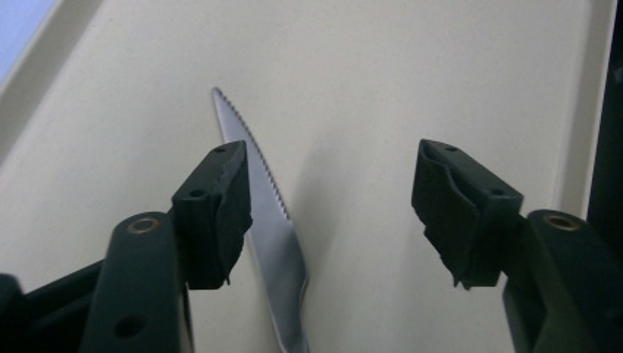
Input: Figure out the depth difference between the tray at x=441, y=72 and the closer knife at x=275, y=221
Roughly is fine.
Output: 3 cm
Input: Figure out the depth difference between the spot at pixel x=356, y=36 and the closer spot at pixel x=544, y=256
Roughly is fine.
Output: 11 cm
Input: Figure out the depth difference between the spot at pixel x=539, y=33 and the closer spot at pixel x=246, y=115
Roughly is fine.
Output: 4 cm
Input: Quick one: depth of the spot at pixel x=326, y=256? Roughly is fine.
Output: 15 cm
Input: So how far away from us is the spot at pixel x=325, y=189 in this picture? Roughly is fine.
Output: 16 cm
Input: Please verify whether the lens is less than 7 cm from the spot at pixel x=397, y=253. Reply YES or NO.
Output: NO
